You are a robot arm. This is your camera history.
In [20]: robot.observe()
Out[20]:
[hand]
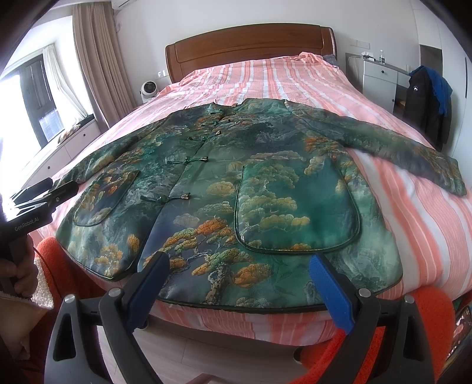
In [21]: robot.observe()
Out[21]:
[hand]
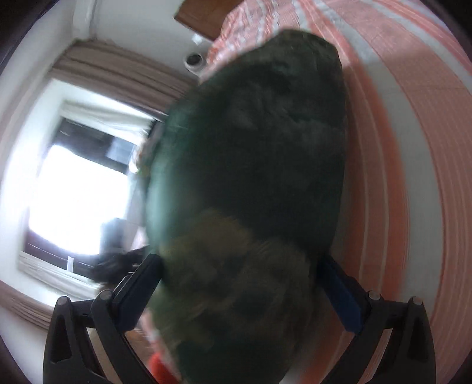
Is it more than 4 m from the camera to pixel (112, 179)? No.
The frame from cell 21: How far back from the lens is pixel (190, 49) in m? 1.355
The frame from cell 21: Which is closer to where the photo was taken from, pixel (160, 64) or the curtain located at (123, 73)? curtain located at (123, 73)
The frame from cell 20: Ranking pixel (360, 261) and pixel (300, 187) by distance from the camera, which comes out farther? pixel (300, 187)
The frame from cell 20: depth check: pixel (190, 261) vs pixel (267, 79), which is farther pixel (267, 79)
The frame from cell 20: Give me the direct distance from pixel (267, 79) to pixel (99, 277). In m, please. 1.401
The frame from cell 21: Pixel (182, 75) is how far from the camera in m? 1.721
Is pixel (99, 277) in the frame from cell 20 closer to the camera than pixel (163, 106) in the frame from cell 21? Yes.
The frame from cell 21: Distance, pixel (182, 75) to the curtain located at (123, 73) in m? 0.722
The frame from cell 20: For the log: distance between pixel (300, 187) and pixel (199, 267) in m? 0.146
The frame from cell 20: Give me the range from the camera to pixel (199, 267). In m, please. 0.164
